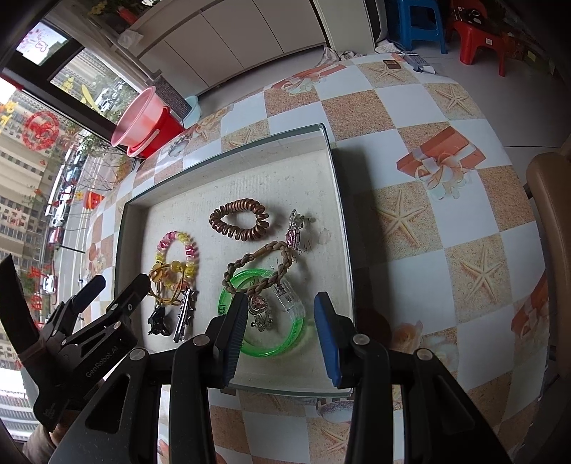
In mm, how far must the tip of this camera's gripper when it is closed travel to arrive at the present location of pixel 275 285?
37

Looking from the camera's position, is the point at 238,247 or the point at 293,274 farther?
the point at 238,247

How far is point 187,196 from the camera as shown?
253 mm

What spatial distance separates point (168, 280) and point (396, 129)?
0.29 m

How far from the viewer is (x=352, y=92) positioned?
0.20 m

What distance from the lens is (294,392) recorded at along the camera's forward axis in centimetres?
12.9

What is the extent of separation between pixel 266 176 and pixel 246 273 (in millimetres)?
98

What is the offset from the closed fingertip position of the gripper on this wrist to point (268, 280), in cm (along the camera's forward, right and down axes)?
(2.9, -0.9, -1.0)

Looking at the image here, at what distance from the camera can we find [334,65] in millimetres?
217

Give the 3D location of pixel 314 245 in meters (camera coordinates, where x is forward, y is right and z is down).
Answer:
(0.178, 0.028, 0.002)

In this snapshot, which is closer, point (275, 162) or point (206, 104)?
point (275, 162)

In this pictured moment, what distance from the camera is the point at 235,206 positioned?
20.2 cm

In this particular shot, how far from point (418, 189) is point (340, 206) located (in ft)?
0.26

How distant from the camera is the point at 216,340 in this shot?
7.9cm

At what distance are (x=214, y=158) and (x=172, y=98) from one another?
1.34 m

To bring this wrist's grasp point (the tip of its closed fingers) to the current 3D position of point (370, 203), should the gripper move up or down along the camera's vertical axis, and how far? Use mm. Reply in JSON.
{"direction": "up", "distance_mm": 70}

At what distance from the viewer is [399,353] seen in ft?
0.24

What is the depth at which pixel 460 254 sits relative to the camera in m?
0.13

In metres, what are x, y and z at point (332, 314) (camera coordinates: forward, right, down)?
(0.095, 0.024, 0.033)

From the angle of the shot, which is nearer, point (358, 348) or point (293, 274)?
point (358, 348)

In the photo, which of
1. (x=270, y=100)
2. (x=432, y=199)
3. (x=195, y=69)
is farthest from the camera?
(x=195, y=69)

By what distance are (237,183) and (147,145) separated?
3.428 ft

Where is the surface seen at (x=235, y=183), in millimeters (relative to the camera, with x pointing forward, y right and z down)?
(225, -47, -65)

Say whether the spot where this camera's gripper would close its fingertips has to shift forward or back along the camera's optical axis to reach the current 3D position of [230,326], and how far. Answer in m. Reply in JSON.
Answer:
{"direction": "back", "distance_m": 0.041}

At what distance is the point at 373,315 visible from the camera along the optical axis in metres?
0.15

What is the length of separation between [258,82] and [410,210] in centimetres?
142.9

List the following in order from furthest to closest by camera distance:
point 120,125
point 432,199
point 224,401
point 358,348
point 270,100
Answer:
point 120,125
point 270,100
point 224,401
point 432,199
point 358,348
